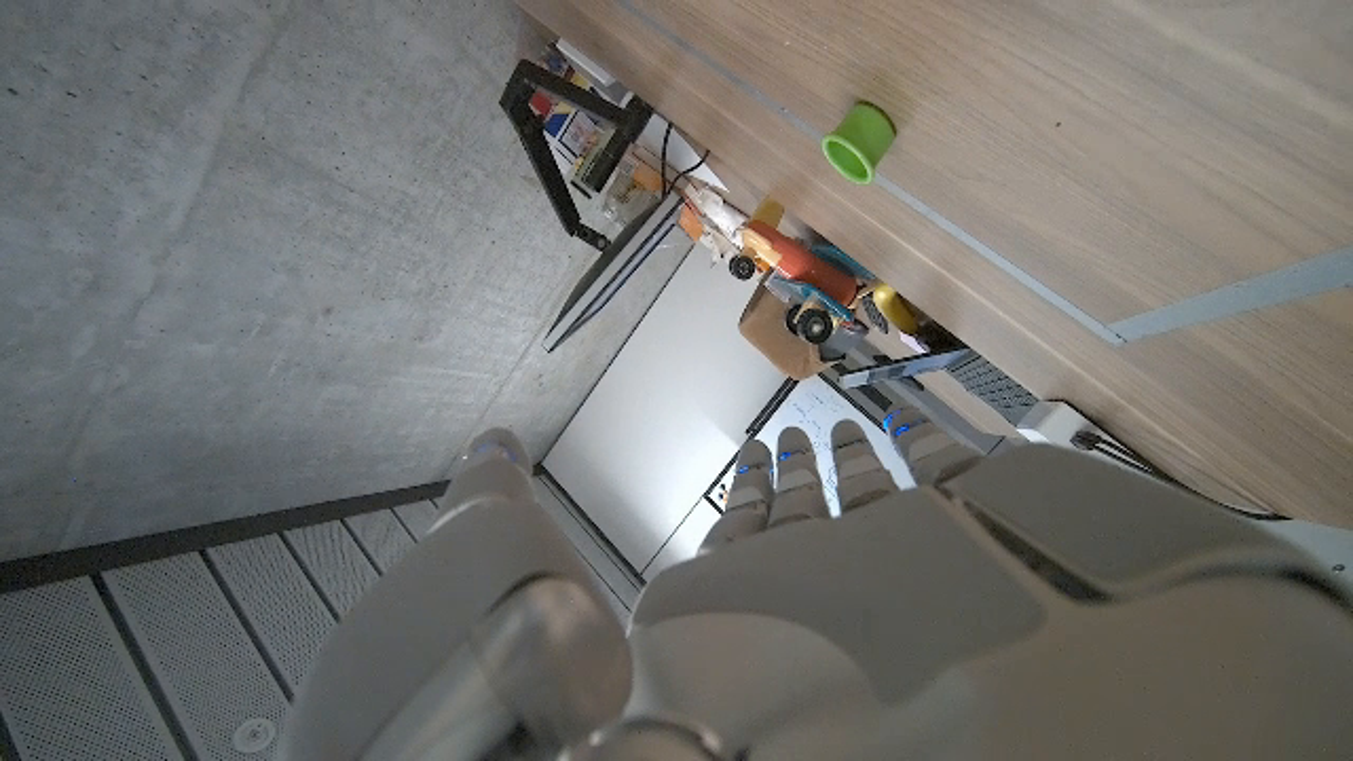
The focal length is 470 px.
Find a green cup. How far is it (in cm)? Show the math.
Location: (857, 144)
Edges: (841, 122), (881, 160)
Size in the image = √((881 - 841)² + (160 - 122)²) = 55 px
Real size ≈ 4.0 cm
Distance from the camera = focal length · real size / size in the image = 470 · 4.0 / 55 = 34.2 cm
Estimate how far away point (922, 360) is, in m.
0.727
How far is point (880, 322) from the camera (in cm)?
98.0
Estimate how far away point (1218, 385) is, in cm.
33.2
